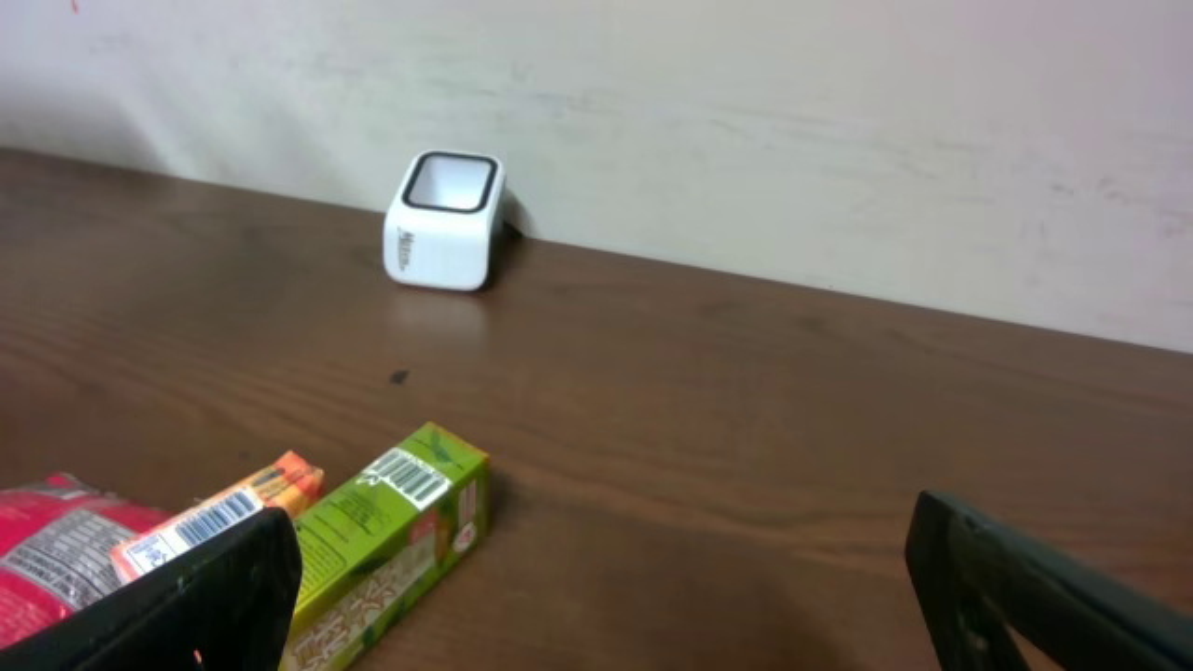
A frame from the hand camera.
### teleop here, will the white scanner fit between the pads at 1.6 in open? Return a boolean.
false

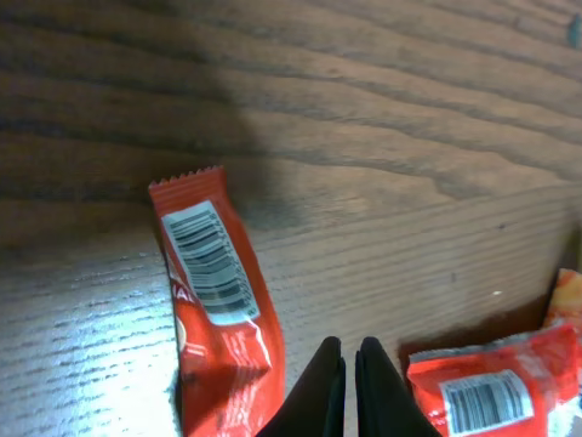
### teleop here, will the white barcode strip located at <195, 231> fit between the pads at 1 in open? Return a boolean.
true

